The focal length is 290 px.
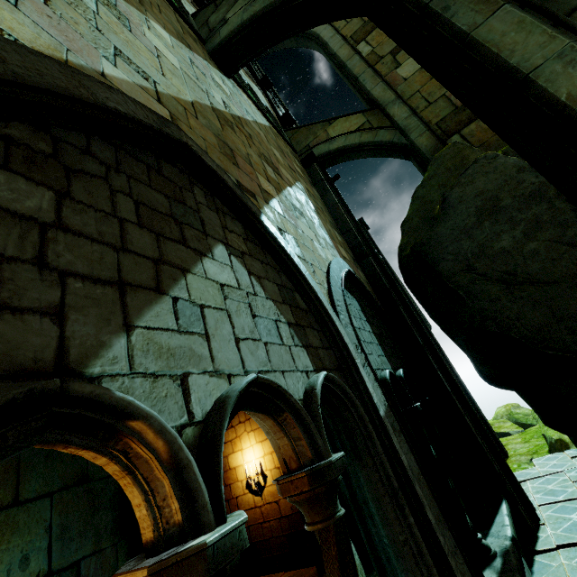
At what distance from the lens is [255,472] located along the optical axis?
8422 mm

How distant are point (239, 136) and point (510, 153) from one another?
226 inches

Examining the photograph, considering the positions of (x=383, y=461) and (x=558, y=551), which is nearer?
(x=383, y=461)

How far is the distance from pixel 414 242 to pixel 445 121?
398cm

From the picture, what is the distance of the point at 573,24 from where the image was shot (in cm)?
272

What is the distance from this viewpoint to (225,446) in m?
9.18

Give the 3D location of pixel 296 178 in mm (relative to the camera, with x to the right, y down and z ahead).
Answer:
(193, -2778, 7258)

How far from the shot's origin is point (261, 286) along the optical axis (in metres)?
2.61

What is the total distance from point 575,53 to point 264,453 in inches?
380

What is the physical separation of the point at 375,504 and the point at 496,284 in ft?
12.6

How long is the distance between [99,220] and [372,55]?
1145 centimetres

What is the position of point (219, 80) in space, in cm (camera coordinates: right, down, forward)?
(-141, -426, 591)

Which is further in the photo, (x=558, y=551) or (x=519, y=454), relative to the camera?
(x=519, y=454)

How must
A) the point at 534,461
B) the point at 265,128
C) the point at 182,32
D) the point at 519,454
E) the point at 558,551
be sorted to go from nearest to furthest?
the point at 558,551, the point at 182,32, the point at 265,128, the point at 534,461, the point at 519,454

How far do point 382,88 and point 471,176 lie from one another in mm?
5221

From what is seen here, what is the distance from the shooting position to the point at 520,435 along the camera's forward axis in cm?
1188

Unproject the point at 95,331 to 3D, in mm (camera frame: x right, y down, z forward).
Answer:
(-791, 175, 1180)

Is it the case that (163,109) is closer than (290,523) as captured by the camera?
Yes

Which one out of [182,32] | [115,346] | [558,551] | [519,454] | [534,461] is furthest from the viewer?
[519,454]

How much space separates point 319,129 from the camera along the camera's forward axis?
1005cm

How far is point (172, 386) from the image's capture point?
1.33m

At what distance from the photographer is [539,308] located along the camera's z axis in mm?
4062

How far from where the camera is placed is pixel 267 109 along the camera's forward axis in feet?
31.6
